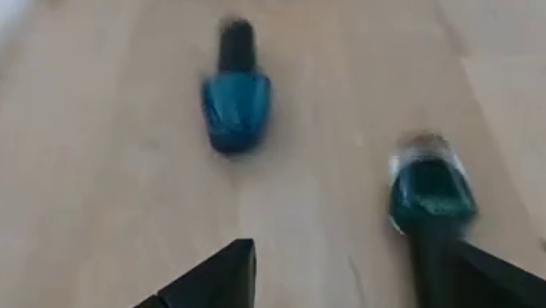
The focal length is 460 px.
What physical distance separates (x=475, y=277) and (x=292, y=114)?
4.14 inches

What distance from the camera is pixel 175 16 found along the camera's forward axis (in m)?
0.220

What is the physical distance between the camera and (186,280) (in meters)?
0.081

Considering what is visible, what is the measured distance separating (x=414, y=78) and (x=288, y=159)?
0.222 feet

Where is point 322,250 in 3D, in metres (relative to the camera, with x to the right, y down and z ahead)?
(0.015, 0.029, 0.137)

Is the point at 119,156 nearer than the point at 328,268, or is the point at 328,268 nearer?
the point at 328,268

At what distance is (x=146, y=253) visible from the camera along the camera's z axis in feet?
0.457

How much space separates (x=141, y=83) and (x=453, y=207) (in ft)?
0.425

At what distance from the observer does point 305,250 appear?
0.137 m

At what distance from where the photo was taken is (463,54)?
197 millimetres

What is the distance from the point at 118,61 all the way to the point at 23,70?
0.039 metres

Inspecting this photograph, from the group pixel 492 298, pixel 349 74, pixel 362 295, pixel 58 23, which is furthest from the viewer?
pixel 58 23

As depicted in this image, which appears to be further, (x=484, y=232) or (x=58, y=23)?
(x=58, y=23)

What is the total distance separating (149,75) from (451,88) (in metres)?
0.124

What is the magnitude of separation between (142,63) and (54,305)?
106mm

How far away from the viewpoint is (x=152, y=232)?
14.4 centimetres

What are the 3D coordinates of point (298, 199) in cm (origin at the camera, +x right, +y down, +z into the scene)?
(0.9, 1.5, 15.0)

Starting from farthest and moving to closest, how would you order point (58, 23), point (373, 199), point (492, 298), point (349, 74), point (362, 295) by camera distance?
point (58, 23), point (349, 74), point (373, 199), point (362, 295), point (492, 298)

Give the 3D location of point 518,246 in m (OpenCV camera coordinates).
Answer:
(0.076, 0.028, 0.135)

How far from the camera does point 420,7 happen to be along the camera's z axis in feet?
0.723

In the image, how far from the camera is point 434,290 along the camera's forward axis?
0.116 m

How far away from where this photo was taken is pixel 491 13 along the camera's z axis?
0.710 feet

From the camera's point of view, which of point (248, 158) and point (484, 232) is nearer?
point (484, 232)
